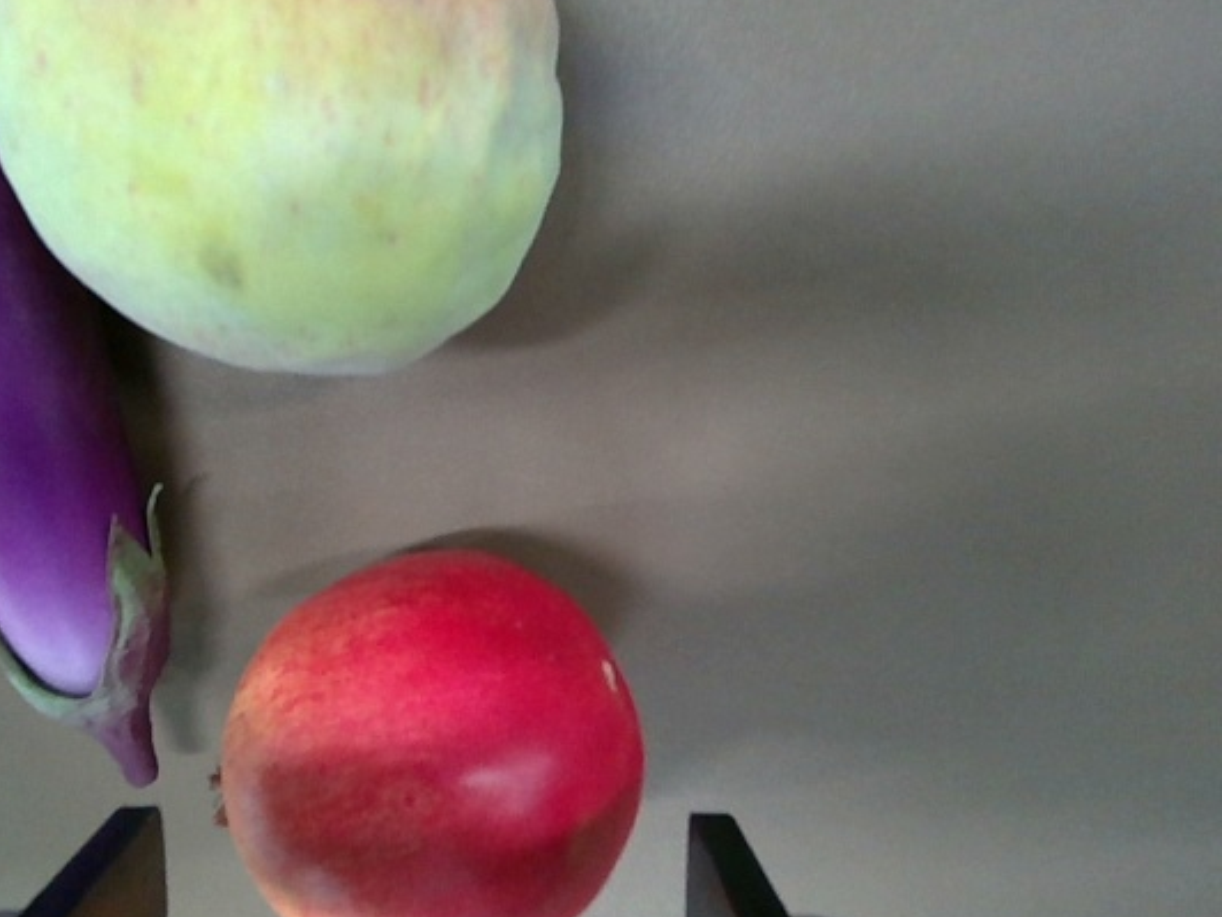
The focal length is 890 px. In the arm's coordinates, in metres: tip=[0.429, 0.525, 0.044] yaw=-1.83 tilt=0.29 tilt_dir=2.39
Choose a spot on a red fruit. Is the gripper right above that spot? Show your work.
Red fruit: pixel (432, 759)
Where the gripper would land: (434, 832)
Gap right in the image ≈ 0.004 m
Gap up in the image ≈ 0.026 m
Image right, in the arm's axes = (cos(yaw), sin(yaw)) = (cos(-1.83), sin(-1.83)) = (-0.256, -0.967)
Image up, in the arm's axes = (-sin(yaw), cos(yaw)) = (0.967, -0.256)
Move = gap right · image right + gap up · image up = 0.004 · (-0.256, -0.967) + 0.026 · (0.967, -0.256) = (0.024, -0.011) m
Goal = tip + move = (0.429, 0.525) + (0.024, -0.011) = (0.453, 0.514) m
Distance to move = √(0.024² + (-0.011)²) = 0.026 m
Lined up (within 0.02 m)? 0.026 ≥ 0.02, so no
